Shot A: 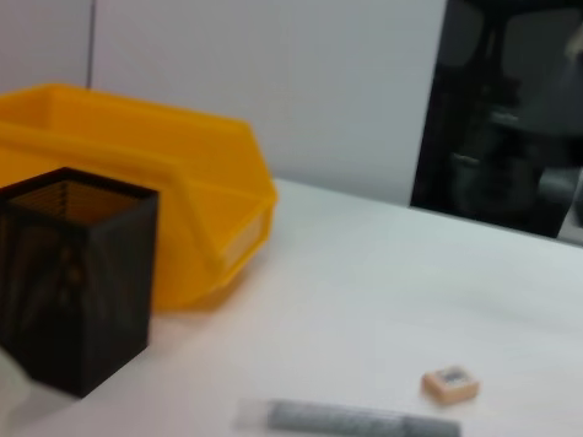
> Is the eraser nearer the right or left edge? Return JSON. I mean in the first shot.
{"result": "right"}
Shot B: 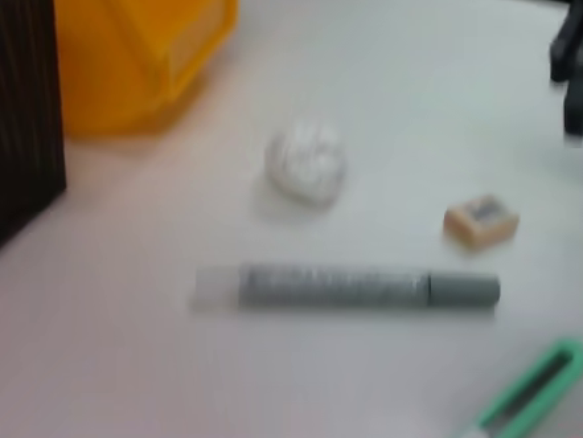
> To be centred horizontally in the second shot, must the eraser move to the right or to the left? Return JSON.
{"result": "left"}
